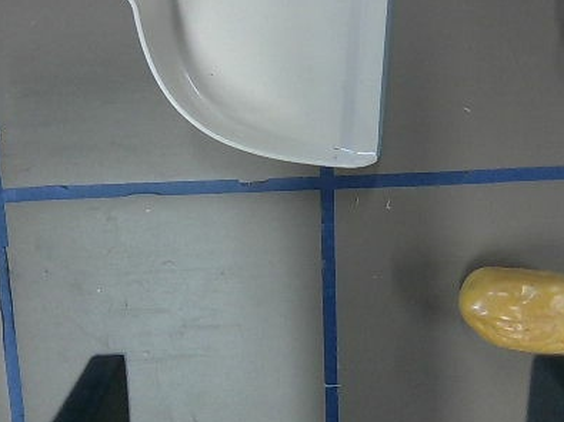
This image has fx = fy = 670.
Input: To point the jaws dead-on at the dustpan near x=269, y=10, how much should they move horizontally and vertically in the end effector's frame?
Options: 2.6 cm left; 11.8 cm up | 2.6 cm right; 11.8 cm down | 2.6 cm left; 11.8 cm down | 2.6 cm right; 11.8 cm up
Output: 2.6 cm left; 11.8 cm up
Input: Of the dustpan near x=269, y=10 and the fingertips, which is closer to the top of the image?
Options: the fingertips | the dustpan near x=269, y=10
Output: the dustpan near x=269, y=10
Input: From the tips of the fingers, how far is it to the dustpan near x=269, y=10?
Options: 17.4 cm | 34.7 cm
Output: 34.7 cm
